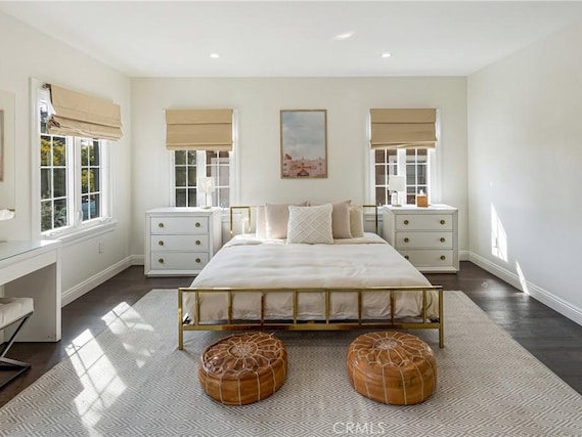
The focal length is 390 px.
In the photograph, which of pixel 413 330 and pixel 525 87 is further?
pixel 525 87

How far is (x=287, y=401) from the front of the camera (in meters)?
2.16

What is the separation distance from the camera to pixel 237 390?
2098 millimetres

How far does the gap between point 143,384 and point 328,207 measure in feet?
8.86

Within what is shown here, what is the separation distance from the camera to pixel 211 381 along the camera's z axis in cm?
216

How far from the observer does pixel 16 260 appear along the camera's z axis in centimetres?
257

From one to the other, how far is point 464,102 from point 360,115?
1454 mm

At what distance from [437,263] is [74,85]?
182 inches

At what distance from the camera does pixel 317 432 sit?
1916 mm

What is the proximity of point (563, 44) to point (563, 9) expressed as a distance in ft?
1.51

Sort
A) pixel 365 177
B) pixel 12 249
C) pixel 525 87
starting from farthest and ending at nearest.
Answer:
pixel 365 177 > pixel 525 87 > pixel 12 249

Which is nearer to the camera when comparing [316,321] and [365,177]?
[316,321]

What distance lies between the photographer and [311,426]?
6.43 ft

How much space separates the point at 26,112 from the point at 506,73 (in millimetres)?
4884

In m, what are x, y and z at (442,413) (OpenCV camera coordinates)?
(0.80, 1.03, 2.02)

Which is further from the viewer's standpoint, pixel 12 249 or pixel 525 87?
pixel 525 87

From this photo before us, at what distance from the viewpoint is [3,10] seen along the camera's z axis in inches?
122

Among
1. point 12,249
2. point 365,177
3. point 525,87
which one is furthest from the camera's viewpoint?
point 365,177

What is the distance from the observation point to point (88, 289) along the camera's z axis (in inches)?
170

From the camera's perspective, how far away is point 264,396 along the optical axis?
216 cm

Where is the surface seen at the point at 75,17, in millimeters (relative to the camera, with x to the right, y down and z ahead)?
(-1807, -1681, 3278)

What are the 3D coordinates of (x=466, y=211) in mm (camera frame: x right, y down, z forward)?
(2481, -101, 5368)

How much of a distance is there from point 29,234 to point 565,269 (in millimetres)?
4770
